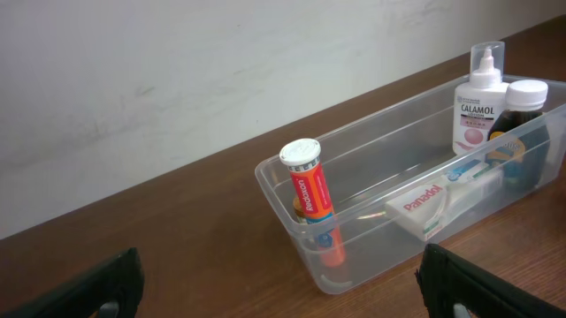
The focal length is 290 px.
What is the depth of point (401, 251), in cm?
26.6
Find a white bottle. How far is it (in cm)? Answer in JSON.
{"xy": [480, 94], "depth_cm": 32.4}
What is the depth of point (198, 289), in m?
0.317
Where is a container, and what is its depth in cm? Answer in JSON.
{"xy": [386, 155], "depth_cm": 36.4}
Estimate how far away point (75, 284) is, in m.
0.068
